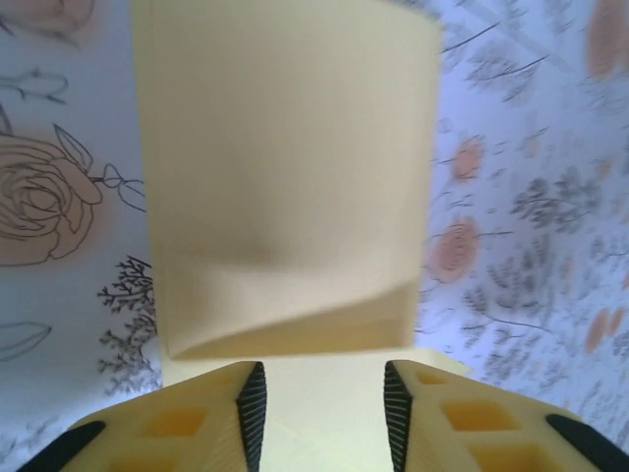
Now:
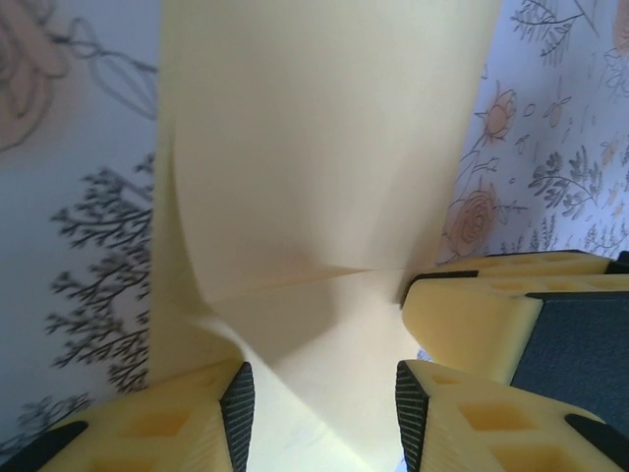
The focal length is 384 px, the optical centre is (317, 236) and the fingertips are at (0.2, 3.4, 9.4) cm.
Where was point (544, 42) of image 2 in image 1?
[507, 89]
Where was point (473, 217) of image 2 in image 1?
[453, 248]
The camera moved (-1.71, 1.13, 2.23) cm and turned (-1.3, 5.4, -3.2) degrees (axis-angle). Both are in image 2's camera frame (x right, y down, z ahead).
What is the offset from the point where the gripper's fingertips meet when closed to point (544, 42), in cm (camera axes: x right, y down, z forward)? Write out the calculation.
In image 1: (507, 89)
Lens distortion: small
Without the rotation = (507, 89) rotated by (1.3, -5.4, 3.2) degrees = (473, 95)
Parallax in x = 473 - 544 = -71 px
Pixels from centre = 473 - 317 = 156 px
Depth = (focal length * move right - pixels from centre * move ahead) / parallax = (384 * (-1.71) - 156 * 2.23) / (-71) = (-656.64 - 347.88) / (-71) = -1004.52 / (-71) = 14.1 cm
Right of the camera ≈ 8.5 cm
Down from the camera ≈ -7.2 cm
From the fingertips = (right, down, depth) - fingertips = (8.5, -7.2, 14.1) - (0.2, 3.4, 9.4) = (8.3, -10.6, 4.7) cm
Between the fingers? no
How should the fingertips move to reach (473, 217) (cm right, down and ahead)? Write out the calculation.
In image 1: (453, 248)
Lens distortion: small
Without the rotation = (453, 248) rotated by (1.3, -5.4, 3.2) degrees = (413, 245)
Parallax in x = 413 - 473 = -60 px
Pixels from centre = 413 - 317 = 96 px
Depth = (focal length * move right - pixels from centre * move ahead) / parallax = (384 * (-1.71) - 96 * 2.23) / (-60) = (-656.64 - 214.08) / (-60) = -870.72 / (-60) = 14.5 cm
Right of the camera = (x - centre x) * depth / focal length = (473 - 317) * 14.5 / 384 = 5.9 cm
Down from the camera = (y - centre y) * depth / focal length = (217 - 236) * 14.5 / 384 = -0.7 cm
From the fingertips = (right, down, depth) - fingertips = (5.9, -0.7, 14.5) - (0.2, 3.4, 9.4) = (5.7, -4.1, 5.1) cm
Between the fingers? no
